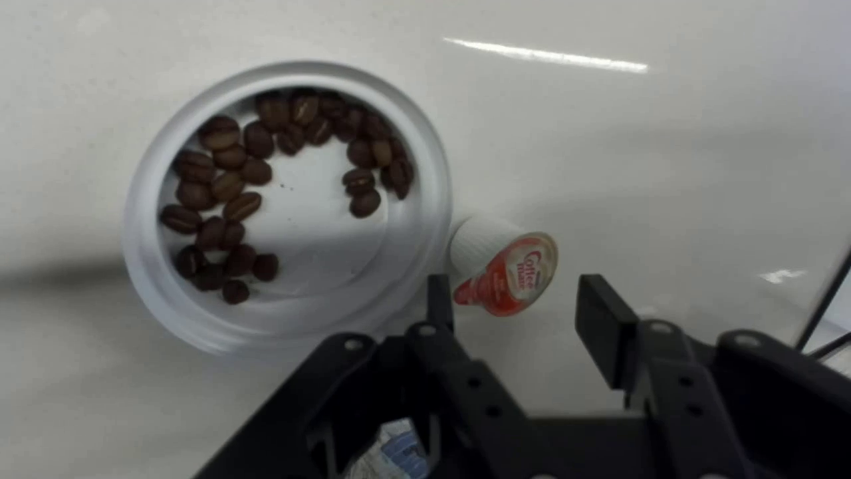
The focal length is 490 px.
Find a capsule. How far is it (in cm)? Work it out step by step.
Location: (532, 267)
Edge pixels: (450, 252), (549, 283)
Size in pixels = sqrt((549 - 450)**2 + (283 - 252)**2) = 104 px
True size ~ 3.9 cm
Distance = focal length * true size / size in pixels = 490 * 3.9 / 104 = 18.4 cm
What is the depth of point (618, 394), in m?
0.310
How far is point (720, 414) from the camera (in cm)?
8.8
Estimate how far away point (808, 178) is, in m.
0.306
